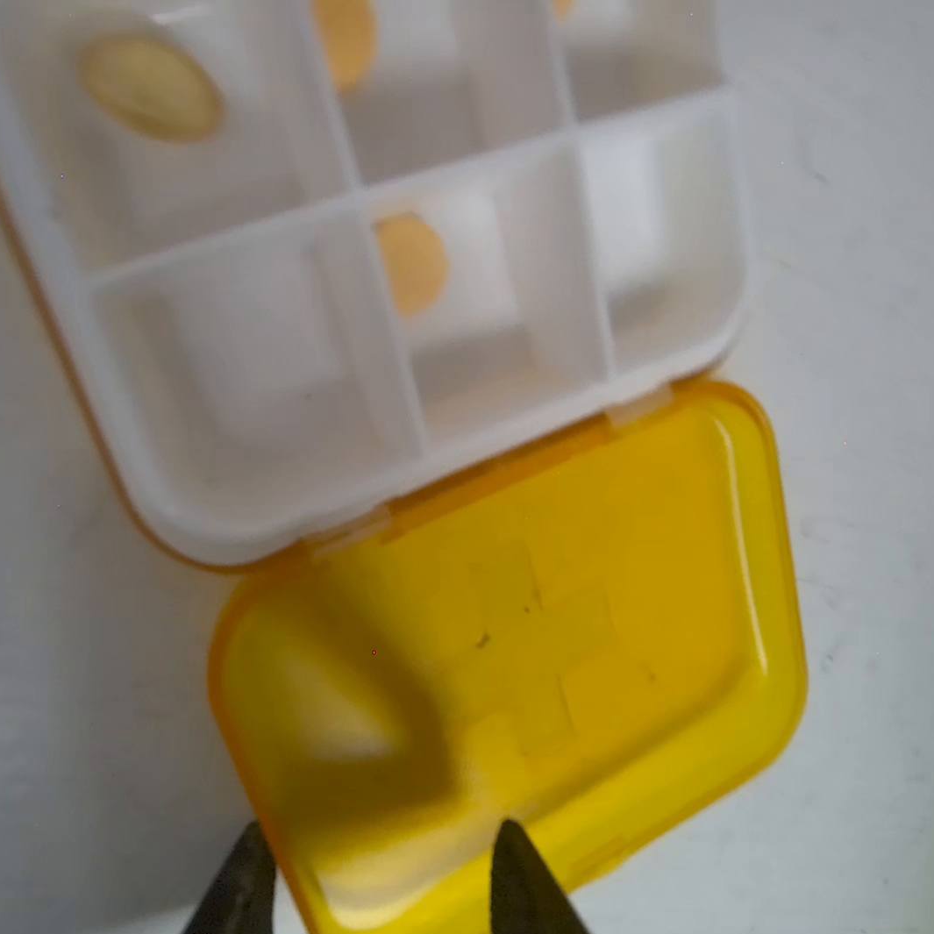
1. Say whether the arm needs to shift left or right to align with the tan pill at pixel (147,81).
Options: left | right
left
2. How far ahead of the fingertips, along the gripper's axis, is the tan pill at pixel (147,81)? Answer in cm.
2.4 centimeters
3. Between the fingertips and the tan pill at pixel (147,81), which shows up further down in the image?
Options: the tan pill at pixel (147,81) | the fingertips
the fingertips
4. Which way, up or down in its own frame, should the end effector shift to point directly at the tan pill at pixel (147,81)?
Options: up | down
up
